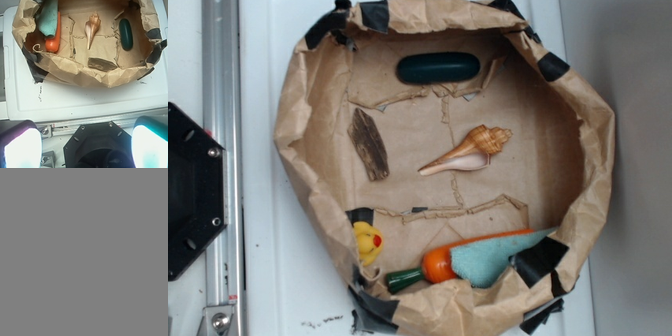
- How far into the scene is the wood chip located at (102, 64), counting from the camera?
A. 0.287 meters
B. 0.199 meters
- A. 0.287 meters
- Less than 0.52 meters between the lens and the point at (131, 87)?
A. No
B. Yes
- B. Yes
- the camera and the point at (19, 56) more than 0.1 meters apart?
A. No
B. Yes
- B. Yes
- So which is further, the point at (85, 71) or the point at (18, 65)?
A. the point at (85, 71)
B. the point at (18, 65)
- B. the point at (18, 65)
- camera to the point at (155, 74) distance pls
A. 0.193 meters
B. 0.293 meters
C. 0.444 meters
D. 0.674 meters
- B. 0.293 meters
